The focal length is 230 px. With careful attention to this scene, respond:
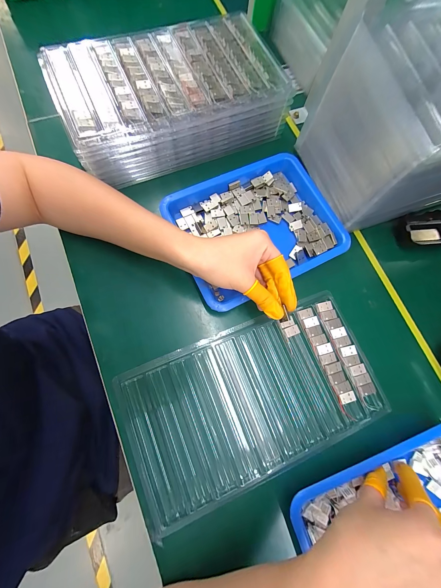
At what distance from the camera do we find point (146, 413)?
0.877ft

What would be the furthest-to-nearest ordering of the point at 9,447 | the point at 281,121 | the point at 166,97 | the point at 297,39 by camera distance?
the point at 297,39
the point at 281,121
the point at 166,97
the point at 9,447

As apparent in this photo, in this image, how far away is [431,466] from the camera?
0.262 metres

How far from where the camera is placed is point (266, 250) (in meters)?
0.231

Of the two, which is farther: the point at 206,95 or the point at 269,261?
the point at 206,95

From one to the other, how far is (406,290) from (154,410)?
0.385 metres

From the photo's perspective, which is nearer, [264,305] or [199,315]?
[264,305]

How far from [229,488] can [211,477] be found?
0.022 meters

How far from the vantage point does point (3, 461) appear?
20.2cm

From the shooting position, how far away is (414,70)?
0.403m

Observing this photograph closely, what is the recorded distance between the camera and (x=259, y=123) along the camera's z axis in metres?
0.329

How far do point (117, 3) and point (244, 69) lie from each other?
1.276ft

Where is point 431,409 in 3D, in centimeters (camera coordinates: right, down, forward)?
(26.5, 14.5, 28.9)

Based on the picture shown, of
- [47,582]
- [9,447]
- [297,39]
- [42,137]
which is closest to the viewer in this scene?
[9,447]

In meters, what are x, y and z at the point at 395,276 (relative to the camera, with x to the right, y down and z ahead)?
(0.258, -0.026, 0.339)

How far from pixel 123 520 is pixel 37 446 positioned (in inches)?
36.32

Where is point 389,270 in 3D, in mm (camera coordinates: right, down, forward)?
(249, -34, 338)

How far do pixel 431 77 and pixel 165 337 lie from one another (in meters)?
0.662

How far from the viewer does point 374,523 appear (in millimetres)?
187

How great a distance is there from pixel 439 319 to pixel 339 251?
18.4 cm

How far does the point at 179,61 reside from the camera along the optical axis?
306 millimetres

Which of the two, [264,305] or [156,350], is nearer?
[264,305]

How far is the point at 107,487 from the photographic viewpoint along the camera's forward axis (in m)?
0.381
